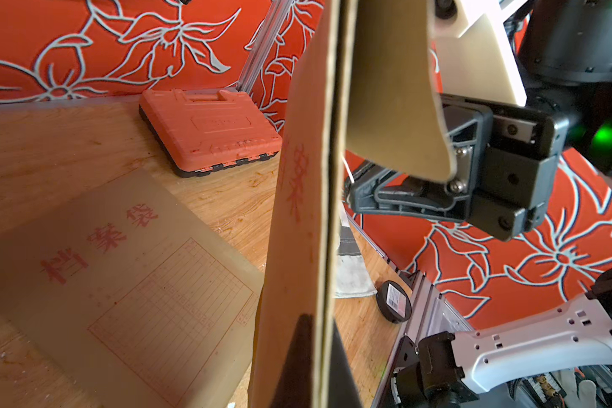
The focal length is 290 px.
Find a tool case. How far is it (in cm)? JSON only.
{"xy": [208, 127], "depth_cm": 59.9}
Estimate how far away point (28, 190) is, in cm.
39.4
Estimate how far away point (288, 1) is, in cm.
76.0
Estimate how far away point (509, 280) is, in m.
0.671
